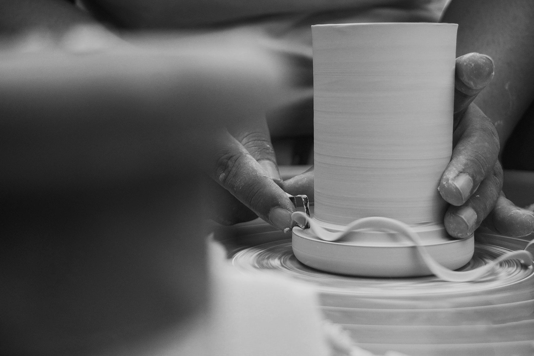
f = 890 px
Query: When you look at this picture and think about how far things are from the camera, which would you say is nearer, the point at (187, 185) or the wet clay cylinder near (383, 142)?
Result: The point at (187, 185).
Query: How far do you reckon the wet clay cylinder near (383, 142) is from the clay base near (378, 255)? I need it in cm. No need to be exact. Say it as you would aloud.
Result: Six centimetres.
Query: Looking at this photo, what's the depth of the clay base? I need it in cm. No need to be exact. Say it as you would aloud.
Result: Forty-six centimetres.
Query: Judge whether the point at (328, 194) lies more than 70 centimetres away from the camera. Reply YES or NO.
Result: NO.
Query: Give the depth of the point at (42, 274) relative to the camera. I need it in cm. No need to be exact. Say it as you would aloud.
Result: Thirty-four centimetres.
Query: I want to know how far the point at (328, 194) is from the point at (187, 185). I need it in cm. No need to be exact. Say it as you would aloud.
Result: Fourteen centimetres.
